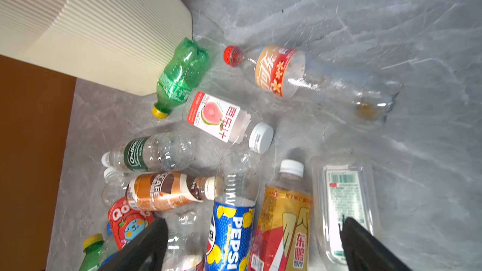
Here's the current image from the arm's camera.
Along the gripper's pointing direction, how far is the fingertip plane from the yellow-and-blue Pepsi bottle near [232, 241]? 7.4 centimetres
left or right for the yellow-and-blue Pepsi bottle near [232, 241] left
